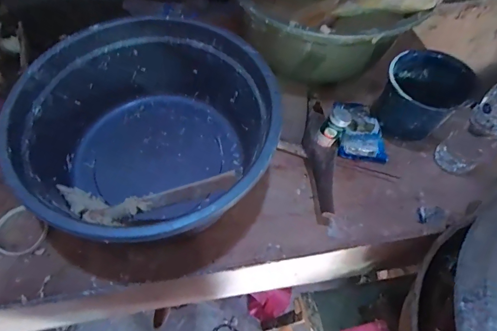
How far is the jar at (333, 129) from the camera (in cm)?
59.7
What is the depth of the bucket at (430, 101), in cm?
62.2
